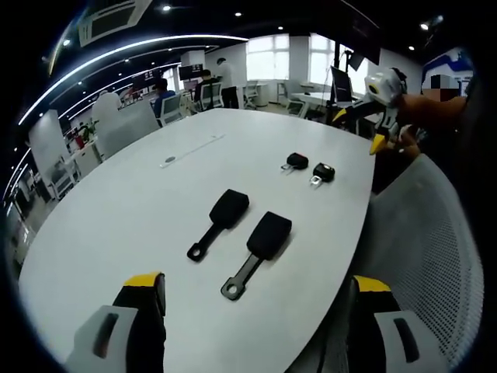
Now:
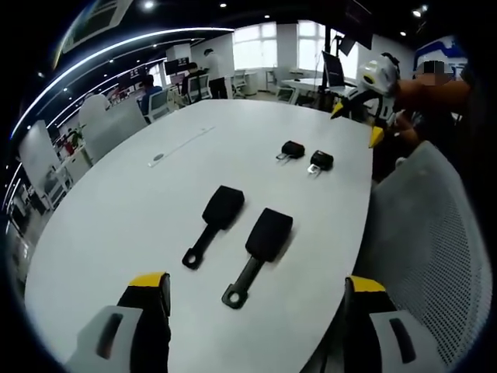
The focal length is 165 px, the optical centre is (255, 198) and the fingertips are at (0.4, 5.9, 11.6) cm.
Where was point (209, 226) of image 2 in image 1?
[214, 225]
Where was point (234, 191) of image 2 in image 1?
[240, 195]
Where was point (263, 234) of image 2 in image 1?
[264, 234]
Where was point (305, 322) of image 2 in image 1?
[298, 318]
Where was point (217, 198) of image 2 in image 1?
[224, 200]
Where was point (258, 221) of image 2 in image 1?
[259, 223]
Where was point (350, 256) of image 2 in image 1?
[345, 260]
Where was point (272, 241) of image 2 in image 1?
[271, 242]
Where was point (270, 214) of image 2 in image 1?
[271, 217]
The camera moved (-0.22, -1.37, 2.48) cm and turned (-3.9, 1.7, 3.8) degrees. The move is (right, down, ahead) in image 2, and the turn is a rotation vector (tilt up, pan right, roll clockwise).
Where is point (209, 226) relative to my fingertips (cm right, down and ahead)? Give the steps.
In image 1: (214, 225)
Lens distortion: small
With the camera's turn undone = (214, 225) rotated by (3.9, -1.7, -3.8) degrees = (211, 217)
Parallax in y = 217 - 226 = -9 px, too small to triangulate
Depth by eye ~ 26.6 cm
Right of the camera ~ -7.8 cm
Down from the camera ~ 4.8 cm
From the fingertips = (right, down, depth) - fingertips = (-7.8, 4.8, 26.6) - (0.4, 5.9, 11.6) = (-8.2, -1.1, 15.0) cm
If I closed now, would that point be between the fingertips? no
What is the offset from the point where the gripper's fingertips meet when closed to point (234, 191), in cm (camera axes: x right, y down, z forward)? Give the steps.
In image 1: (240, 195)
Lens distortion: small
With the camera's turn undone = (240, 195) rotated by (3.9, -1.7, -3.8) degrees = (234, 185)
Parallax in y = 185 - 191 = -6 px, too small to triangulate
Depth by eye ~ 28.9 cm
Right of the camera = (x - centre x) * depth / focal length = (234 - 255) * 28.9 / 165 = -3.7 cm
Down from the camera = (y - centre y) * depth / focal length = (191 - 198) * 28.9 / 165 = -1.2 cm
From the fingertips = (right, down, depth) - fingertips = (-3.7, -1.2, 28.9) - (0.4, 5.9, 11.6) = (-4.1, -7.1, 17.3) cm
If I closed now, would that point be between the fingertips? no
